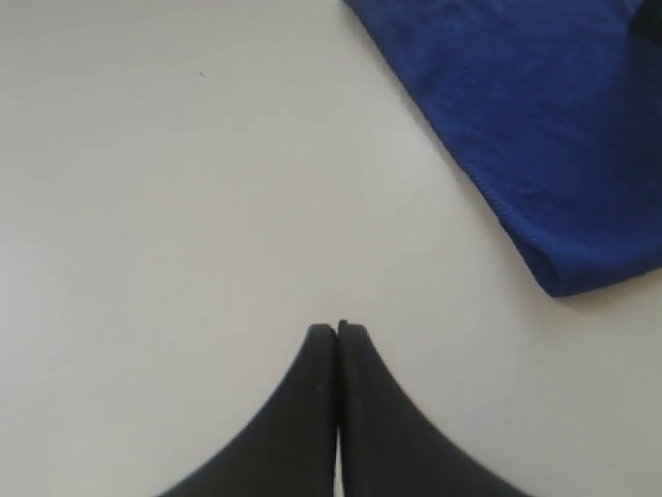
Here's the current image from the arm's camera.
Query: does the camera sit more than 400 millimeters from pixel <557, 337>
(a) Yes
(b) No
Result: b
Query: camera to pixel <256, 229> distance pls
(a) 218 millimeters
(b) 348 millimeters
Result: b
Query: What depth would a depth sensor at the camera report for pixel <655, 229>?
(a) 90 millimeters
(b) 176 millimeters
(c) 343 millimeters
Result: c
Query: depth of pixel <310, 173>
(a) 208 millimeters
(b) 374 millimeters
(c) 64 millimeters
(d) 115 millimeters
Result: b
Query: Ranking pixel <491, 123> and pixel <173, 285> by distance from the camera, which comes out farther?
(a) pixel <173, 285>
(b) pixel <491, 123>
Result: b
